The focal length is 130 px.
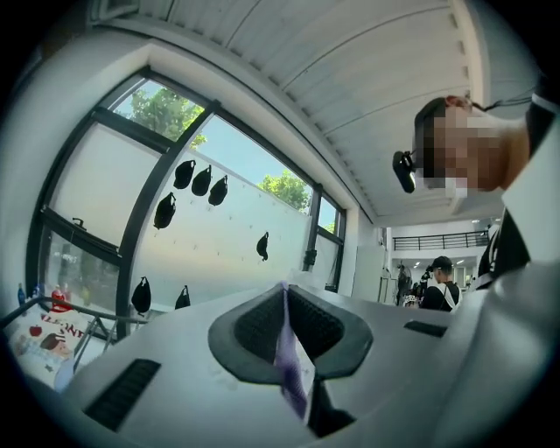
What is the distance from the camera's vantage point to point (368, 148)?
1404mm

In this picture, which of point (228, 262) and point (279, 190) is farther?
point (279, 190)

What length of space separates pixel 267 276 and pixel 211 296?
1.851ft

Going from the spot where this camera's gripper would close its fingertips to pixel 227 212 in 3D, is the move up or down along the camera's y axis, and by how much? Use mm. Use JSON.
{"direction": "up", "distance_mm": 139}

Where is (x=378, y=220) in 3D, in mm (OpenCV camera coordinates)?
(2462, -53, 2965)

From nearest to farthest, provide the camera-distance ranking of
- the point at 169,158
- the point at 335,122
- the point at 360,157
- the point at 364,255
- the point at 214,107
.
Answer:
the point at 169,158 → the point at 214,107 → the point at 335,122 → the point at 360,157 → the point at 364,255

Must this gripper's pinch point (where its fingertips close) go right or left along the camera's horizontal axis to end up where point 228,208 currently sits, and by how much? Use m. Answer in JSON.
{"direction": "left", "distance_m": 0.474}

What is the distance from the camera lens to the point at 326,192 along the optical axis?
2096 mm

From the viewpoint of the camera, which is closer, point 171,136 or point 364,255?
point 171,136

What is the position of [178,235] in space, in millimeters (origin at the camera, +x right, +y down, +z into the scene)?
(-763, 100, 811)

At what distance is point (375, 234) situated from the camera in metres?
3.245

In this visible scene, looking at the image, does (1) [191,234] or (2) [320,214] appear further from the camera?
(2) [320,214]

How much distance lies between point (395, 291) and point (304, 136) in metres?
2.701

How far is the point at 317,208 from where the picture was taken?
1.799 m

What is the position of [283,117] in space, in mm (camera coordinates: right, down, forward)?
(3, -1063, 1134)

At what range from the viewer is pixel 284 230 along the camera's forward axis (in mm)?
1483

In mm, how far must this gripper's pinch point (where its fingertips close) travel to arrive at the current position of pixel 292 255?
1475

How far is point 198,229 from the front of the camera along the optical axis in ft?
2.990

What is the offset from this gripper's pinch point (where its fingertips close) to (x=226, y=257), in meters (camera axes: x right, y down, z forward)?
(-0.484, 0.247, 0.929)

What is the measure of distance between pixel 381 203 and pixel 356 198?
2.674ft

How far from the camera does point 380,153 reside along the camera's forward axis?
140.3 centimetres

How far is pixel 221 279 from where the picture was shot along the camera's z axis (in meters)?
0.992

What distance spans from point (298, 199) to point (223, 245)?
3.518 ft

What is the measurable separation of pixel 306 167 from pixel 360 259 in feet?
5.533

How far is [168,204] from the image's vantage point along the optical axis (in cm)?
76.7

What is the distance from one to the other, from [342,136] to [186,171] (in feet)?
5.593

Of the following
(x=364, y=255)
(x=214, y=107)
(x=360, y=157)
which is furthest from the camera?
(x=364, y=255)
